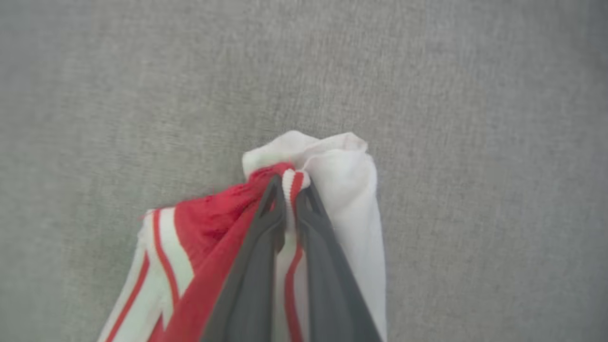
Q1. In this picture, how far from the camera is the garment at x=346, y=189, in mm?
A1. 93 mm.

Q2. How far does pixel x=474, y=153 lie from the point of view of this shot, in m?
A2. 0.112 m.

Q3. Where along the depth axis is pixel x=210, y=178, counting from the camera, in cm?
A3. 11.0 cm.

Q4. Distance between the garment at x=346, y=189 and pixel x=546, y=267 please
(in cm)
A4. 12.2 cm.

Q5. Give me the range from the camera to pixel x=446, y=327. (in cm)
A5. 10.9 cm.

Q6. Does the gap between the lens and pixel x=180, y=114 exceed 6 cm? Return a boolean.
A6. True

